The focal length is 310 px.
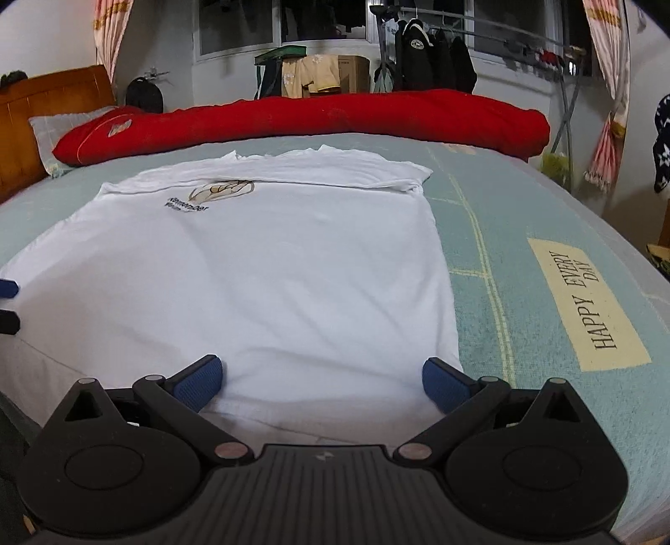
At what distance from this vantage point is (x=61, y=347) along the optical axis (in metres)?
0.143

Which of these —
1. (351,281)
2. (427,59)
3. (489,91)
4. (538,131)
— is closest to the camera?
(351,281)

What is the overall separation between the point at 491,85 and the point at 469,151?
1.993m

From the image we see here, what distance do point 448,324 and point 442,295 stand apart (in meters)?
0.024

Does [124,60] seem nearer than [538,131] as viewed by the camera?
No

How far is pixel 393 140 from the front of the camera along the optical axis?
26.20 inches

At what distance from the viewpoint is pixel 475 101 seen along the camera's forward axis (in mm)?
684

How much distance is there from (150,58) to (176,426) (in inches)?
102.48

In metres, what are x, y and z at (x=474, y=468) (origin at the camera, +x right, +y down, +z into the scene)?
(0.028, 0.034, 0.048)

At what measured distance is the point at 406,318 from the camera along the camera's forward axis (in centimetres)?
16.6

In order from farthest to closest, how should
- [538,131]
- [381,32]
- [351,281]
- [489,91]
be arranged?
[489,91] > [381,32] > [538,131] > [351,281]

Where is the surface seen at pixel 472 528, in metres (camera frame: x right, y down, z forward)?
(0.024, 0.039, 0.035)

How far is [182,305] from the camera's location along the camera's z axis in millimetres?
175

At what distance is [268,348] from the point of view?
15.1 centimetres

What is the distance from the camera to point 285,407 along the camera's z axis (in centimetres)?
12.5

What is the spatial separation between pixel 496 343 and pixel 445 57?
2052mm

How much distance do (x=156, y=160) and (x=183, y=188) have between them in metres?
0.440

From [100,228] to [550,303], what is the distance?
43.0cm

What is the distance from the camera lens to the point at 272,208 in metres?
0.281

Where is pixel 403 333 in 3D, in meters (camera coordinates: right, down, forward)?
(0.040, 0.023, 0.157)

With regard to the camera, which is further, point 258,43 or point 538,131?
point 258,43

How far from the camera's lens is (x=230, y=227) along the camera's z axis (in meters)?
0.251

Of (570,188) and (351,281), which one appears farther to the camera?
(570,188)
